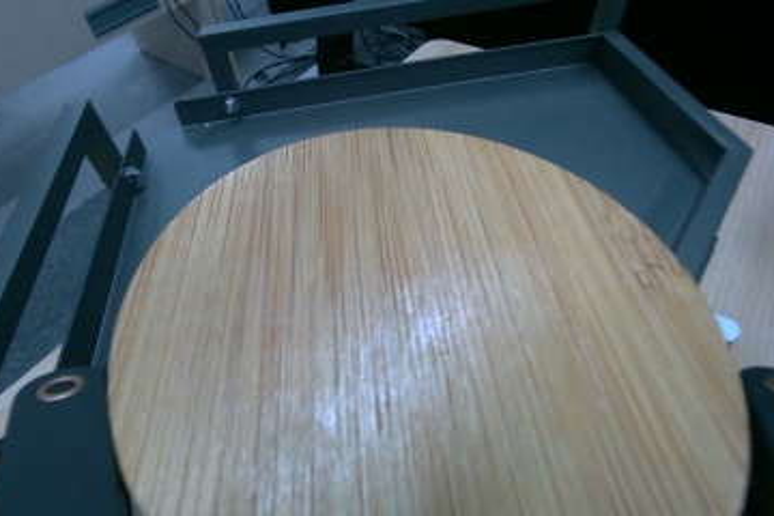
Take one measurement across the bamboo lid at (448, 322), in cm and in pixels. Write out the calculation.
True span ≈ 8.8 cm
Edge pixels: (117, 322), (714, 322)
Apparent span = 714 - 117 = 597 px
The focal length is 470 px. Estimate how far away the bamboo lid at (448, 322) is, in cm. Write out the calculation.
Depth = focal length * true span / apparent span = 470 * 8.8 / 597 = 6.9 cm
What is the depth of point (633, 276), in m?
0.07
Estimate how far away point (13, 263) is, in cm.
16.1
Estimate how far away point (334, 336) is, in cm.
6.8
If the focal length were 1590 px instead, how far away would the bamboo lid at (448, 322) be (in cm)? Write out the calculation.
Depth = focal length * true span / apparent span = 1590 * 8.8 / 597 = 23.4 cm
